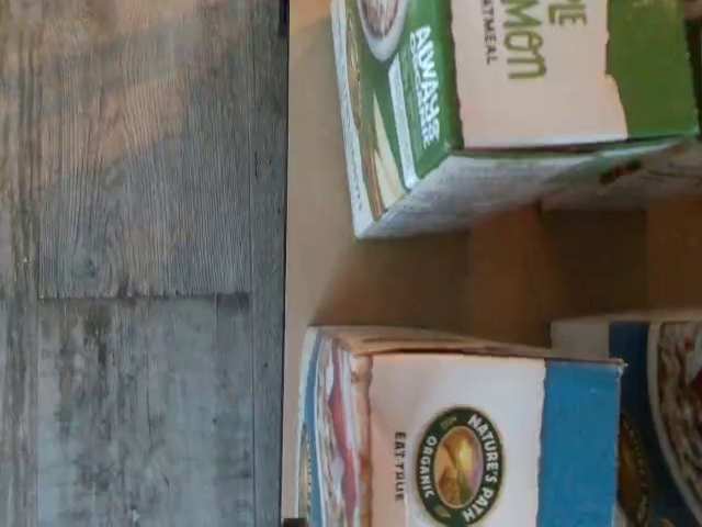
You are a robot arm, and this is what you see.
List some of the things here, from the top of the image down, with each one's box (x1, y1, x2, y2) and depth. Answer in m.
1. green oatmeal box: [331, 0, 699, 237]; 0.157 m
2. blue oatmeal box: [552, 311, 702, 527]; 0.248 m
3. blue oatmeal box: [296, 327, 622, 527]; 0.155 m

